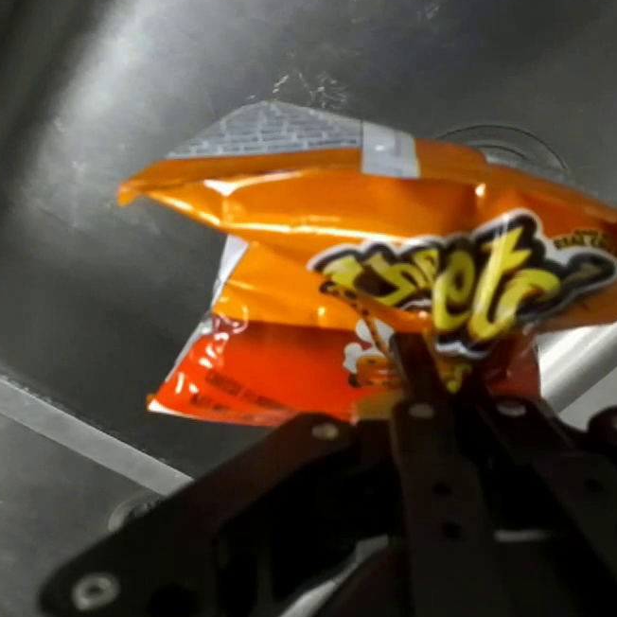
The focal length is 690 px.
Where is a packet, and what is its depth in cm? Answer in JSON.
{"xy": [397, 237], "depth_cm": 13.4}
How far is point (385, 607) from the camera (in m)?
0.083
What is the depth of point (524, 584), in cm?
8.7
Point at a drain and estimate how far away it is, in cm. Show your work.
Position in the image: (503, 140)
Edges: (451, 131), (562, 161)
Size in pixels = √((562 - 451)² + (161 - 131)²) = 115 px
Actual size ≈ 6.9 cm
Depth = focal length × actual size / size in pixels = 690 × 6.9 / 115 = 41.4 cm
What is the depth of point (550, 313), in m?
0.142
